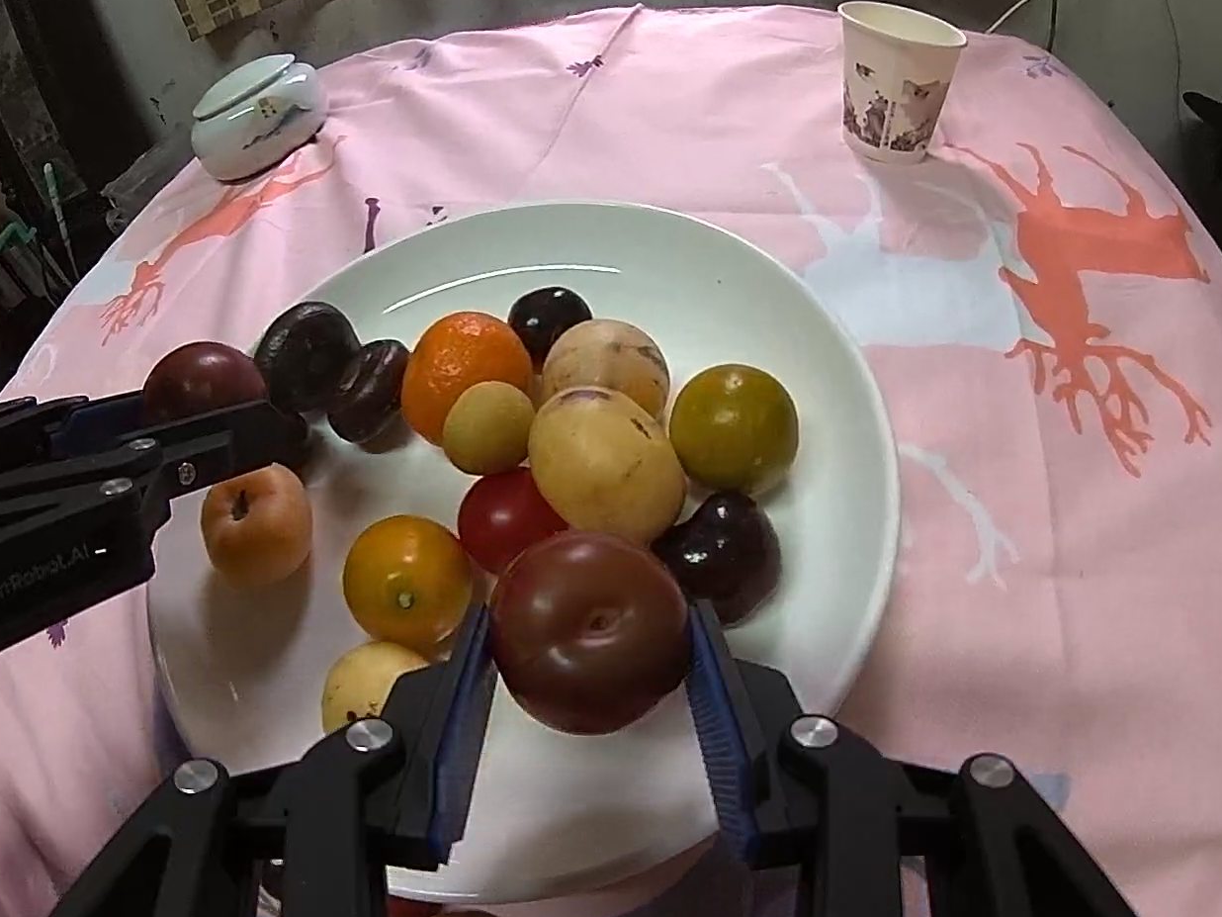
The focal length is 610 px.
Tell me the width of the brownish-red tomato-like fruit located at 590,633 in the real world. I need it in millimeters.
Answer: 36
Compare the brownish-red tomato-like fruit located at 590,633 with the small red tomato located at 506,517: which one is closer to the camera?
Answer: brownish-red tomato-like fruit
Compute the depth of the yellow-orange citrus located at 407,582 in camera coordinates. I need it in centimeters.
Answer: 14.9
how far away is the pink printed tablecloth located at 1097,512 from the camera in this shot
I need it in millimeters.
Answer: 156
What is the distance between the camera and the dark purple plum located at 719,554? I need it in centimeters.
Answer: 15.1
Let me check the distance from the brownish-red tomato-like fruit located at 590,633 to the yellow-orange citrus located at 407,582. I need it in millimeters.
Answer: 66
